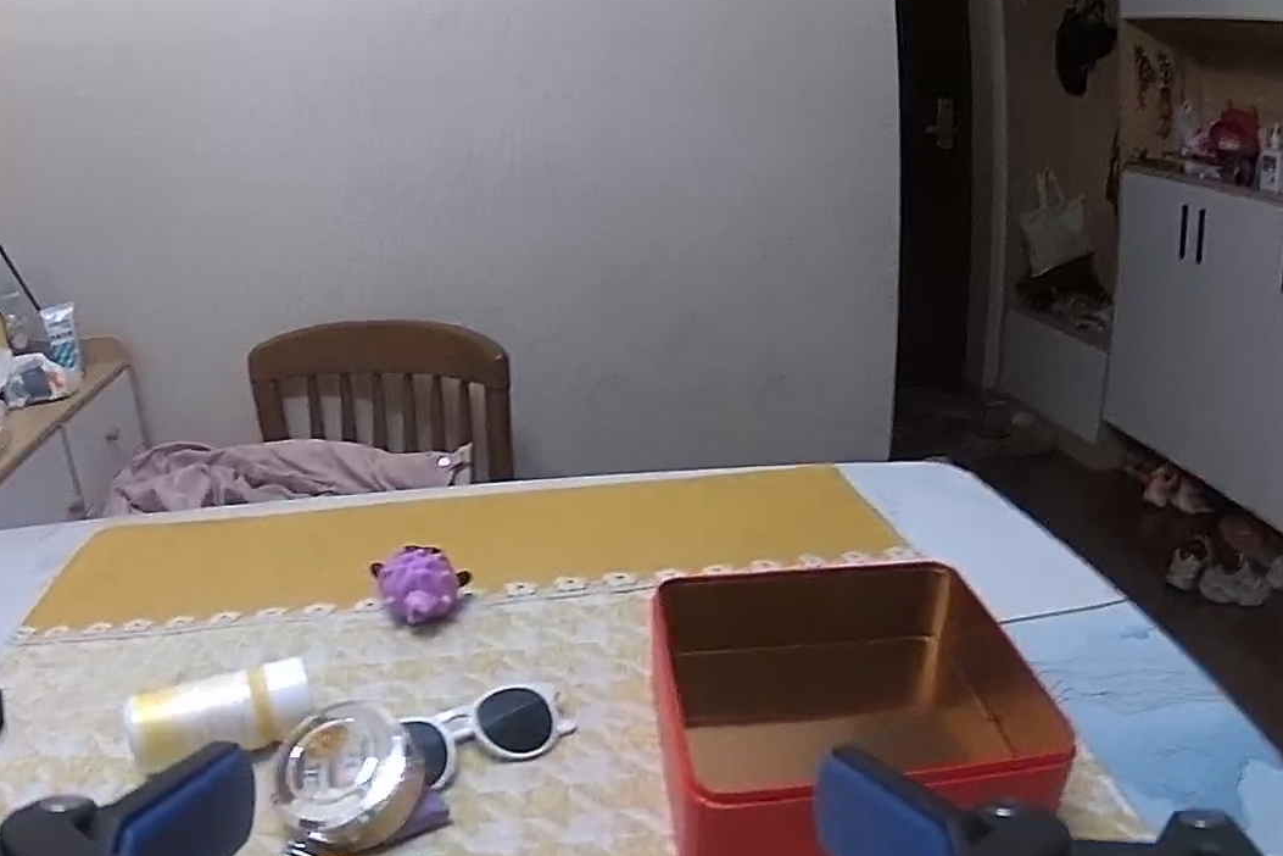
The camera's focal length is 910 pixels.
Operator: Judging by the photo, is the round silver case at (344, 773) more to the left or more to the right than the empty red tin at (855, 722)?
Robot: Left.
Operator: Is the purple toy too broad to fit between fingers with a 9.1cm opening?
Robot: No.
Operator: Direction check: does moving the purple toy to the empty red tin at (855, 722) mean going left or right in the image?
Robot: Right.
